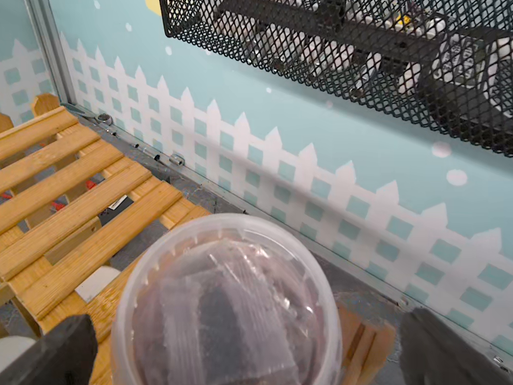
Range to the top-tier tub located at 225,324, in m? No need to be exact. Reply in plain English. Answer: It's about 0.10 metres away.
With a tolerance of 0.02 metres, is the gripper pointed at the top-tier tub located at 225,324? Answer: yes
